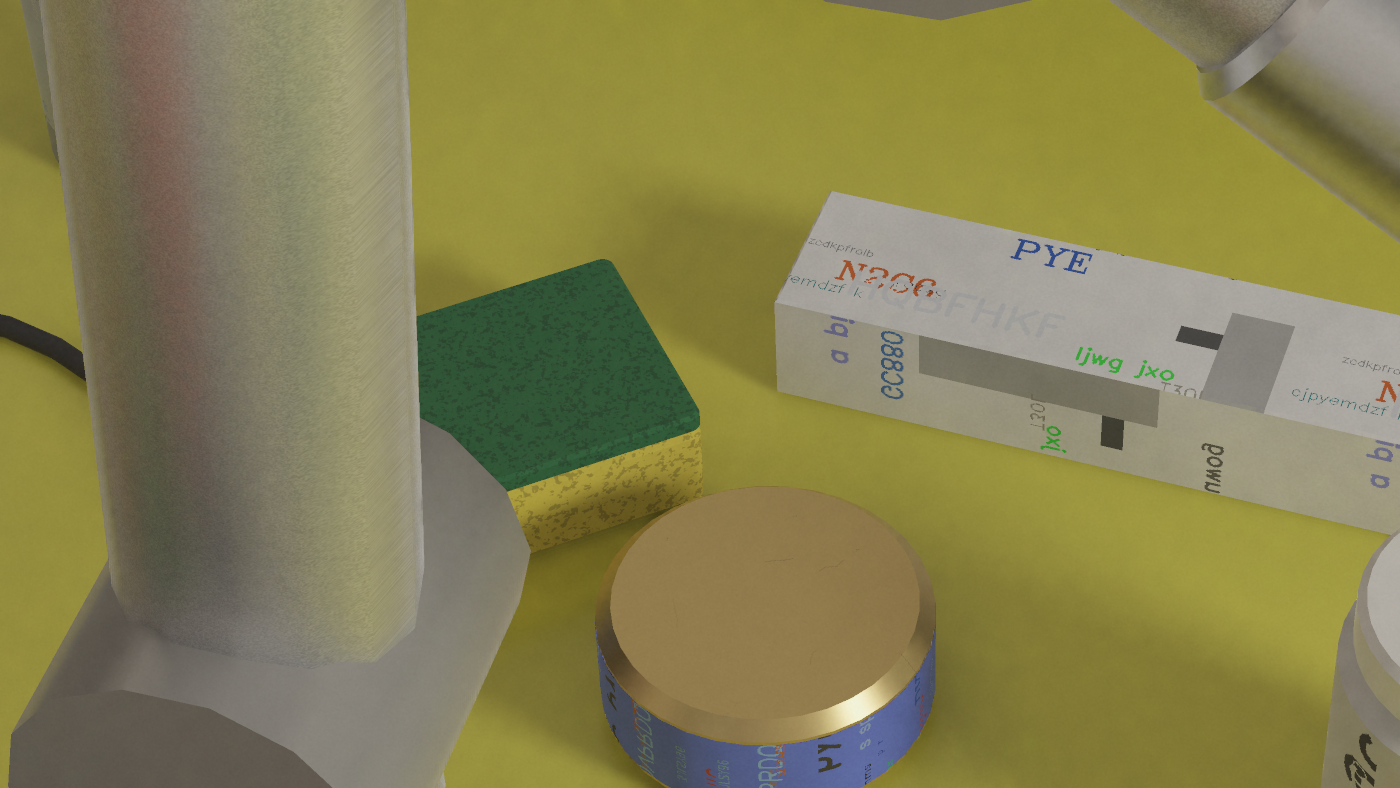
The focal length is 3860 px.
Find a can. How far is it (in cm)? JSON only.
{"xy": [766, 643], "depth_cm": 94.8}
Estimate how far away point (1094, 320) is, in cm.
102.2
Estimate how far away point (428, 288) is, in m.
1.092
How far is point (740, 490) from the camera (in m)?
0.985
